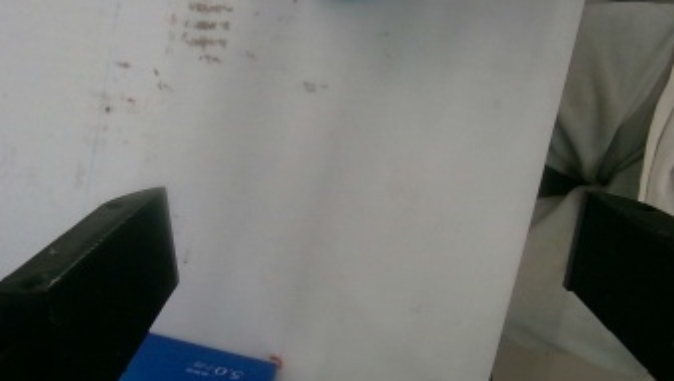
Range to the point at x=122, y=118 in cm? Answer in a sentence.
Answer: In this image, the depth of the point at x=122, y=118 is roughly 28.8 centimetres.
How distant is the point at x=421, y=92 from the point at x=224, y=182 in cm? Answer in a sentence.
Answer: The distance from the point at x=224, y=182 to the point at x=421, y=92 is 14.4 centimetres.
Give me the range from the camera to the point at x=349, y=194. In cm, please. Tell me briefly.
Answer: The point at x=349, y=194 sits 29.0 centimetres from the camera.
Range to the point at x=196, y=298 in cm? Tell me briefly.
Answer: The scene depth at the point at x=196, y=298 is 29.4 centimetres.
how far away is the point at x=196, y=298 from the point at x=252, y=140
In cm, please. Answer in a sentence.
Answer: The distance of the point at x=252, y=140 from the point at x=196, y=298 is about 11.4 centimetres.
